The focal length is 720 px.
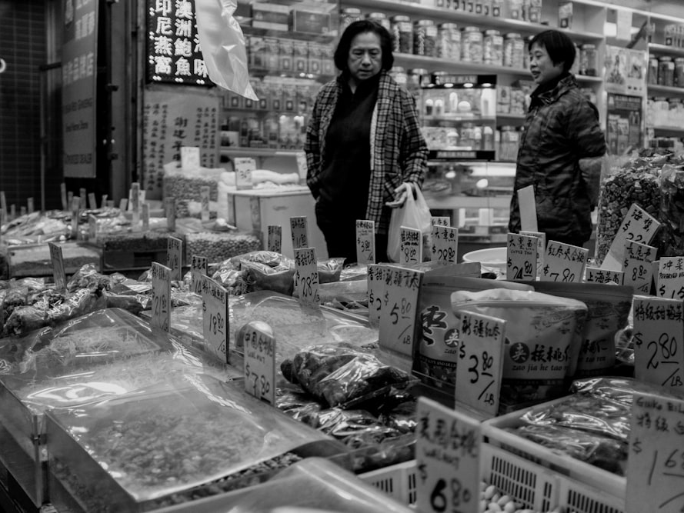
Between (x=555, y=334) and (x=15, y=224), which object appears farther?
(x=15, y=224)

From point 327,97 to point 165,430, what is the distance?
7.93ft

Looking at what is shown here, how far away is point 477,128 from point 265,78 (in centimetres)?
166

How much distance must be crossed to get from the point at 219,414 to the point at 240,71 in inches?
52.5

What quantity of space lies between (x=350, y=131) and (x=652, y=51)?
5792 mm

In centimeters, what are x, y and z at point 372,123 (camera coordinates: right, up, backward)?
(13, 57, -309)

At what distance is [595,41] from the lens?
7.03 m

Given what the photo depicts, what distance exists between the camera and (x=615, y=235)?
187 cm

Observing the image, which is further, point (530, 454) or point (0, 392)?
point (0, 392)

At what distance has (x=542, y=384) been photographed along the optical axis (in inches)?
40.6

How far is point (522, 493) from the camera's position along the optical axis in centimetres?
87

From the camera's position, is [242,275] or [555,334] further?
[242,275]

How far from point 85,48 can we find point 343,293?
13.0 feet

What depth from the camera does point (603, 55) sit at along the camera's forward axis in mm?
6932

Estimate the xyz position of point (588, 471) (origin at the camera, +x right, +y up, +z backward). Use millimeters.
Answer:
(281, -246, -823)

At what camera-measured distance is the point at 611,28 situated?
23.3ft

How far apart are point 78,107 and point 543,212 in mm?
3718

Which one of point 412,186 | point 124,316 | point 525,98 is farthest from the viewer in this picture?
point 525,98

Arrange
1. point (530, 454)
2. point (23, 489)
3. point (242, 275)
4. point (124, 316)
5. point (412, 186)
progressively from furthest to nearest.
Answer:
1. point (412, 186)
2. point (242, 275)
3. point (124, 316)
4. point (23, 489)
5. point (530, 454)

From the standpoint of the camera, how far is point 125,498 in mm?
772

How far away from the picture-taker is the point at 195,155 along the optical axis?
432cm

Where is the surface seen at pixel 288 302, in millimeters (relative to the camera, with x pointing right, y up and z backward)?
(-130, -112, -1750)

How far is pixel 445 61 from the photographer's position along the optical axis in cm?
608
